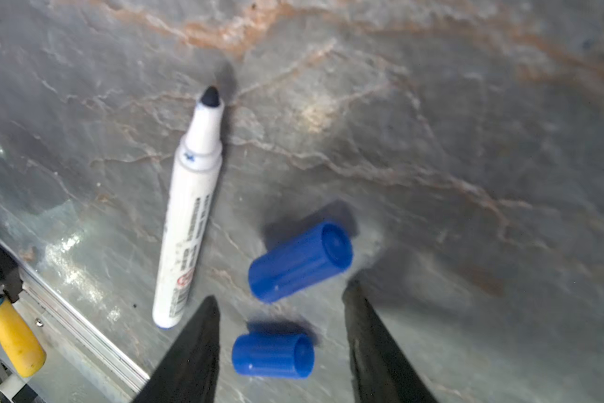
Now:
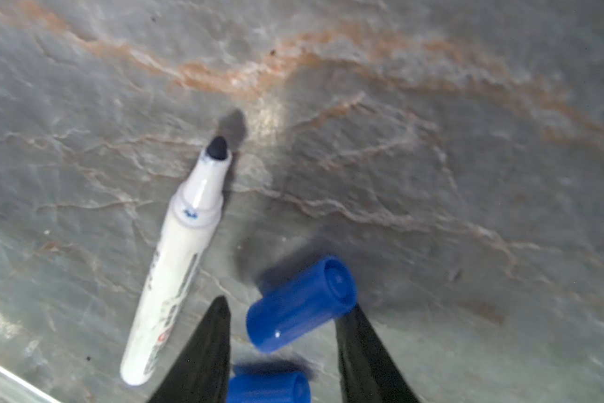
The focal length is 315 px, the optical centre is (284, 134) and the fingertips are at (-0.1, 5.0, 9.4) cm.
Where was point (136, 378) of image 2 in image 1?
[164, 321]
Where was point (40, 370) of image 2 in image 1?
[102, 315]
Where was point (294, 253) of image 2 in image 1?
[289, 207]
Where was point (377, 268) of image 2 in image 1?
[366, 226]
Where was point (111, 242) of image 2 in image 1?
[144, 194]
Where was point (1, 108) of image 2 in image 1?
[62, 74]
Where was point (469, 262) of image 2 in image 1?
[456, 221]
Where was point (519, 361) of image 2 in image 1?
[526, 344]
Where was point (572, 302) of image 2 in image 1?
[578, 274]
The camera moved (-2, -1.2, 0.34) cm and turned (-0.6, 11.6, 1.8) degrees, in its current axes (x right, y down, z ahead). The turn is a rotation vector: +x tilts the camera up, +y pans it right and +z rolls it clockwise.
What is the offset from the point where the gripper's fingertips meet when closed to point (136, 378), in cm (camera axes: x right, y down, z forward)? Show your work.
Match in image 1: (164, 321)
Lens distortion: small
Corrected for the turn = (164, 321) rotated by (0.6, -11.6, -1.8) degrees = (92, 341)
Disparity in x = 92 - 136 = -44 px
Pixels from centre = 92 - 284 = -192 px
Depth = (focal length * move right - pixels from centre * move ahead) / disparity = (315 * (-2) - (-192) * 0.34) / (-44) = (-630 - (-65.28)) / (-44) = -564.72 / (-44) = 12.8 cm
Right of the camera ≈ -6.0 cm
Down from the camera ≈ 9.3 cm
Offset = (right, down, depth) - fingertips = (-6.0, 9.3, 12.8) - (-0.1, 5.0, 9.4) = (-5.9, 4.3, 3.4) cm
Between the fingers? no
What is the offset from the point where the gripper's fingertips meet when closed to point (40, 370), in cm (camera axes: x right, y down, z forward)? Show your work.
Match in image 1: (102, 315)
Lens distortion: small
Corrected for the turn = (102, 315) rotated by (0.6, -11.6, -1.8) degrees = (13, 346)
Disparity in x = 13 - 40 = -27 px
Pixels from centre = 13 - 284 = -271 px
Depth = (focal length * move right - pixels from centre * move ahead) / disparity = (315 * (-2) - (-271) * 0.34) / (-27) = (-630 - (-92.14)) / (-27) = -537.86 / (-27) = 19.9 cm
Right of the camera ≈ -15.4 cm
Down from the camera ≈ 14.0 cm
Offset = (right, down, depth) - fingertips = (-15.4, 14.0, 19.9) - (-0.1, 5.0, 9.4) = (-15.3, 9.0, 10.5) cm
Between the fingers? no
